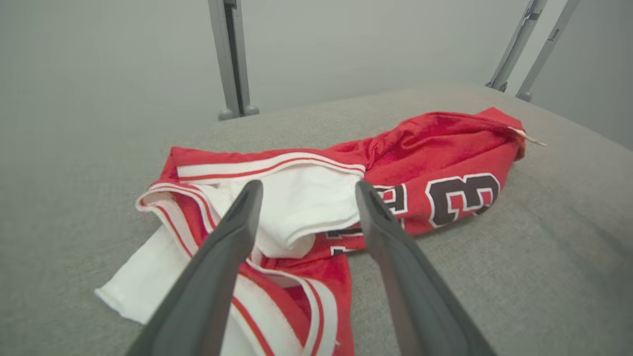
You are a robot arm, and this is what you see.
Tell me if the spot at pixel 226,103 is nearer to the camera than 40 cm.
No.

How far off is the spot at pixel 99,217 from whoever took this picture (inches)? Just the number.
8.1

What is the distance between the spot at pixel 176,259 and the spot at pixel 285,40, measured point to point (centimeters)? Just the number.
57.1

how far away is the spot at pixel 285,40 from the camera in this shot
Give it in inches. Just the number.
23.4

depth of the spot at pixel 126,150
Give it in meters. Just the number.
0.298

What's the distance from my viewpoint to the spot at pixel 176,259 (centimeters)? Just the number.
17.6

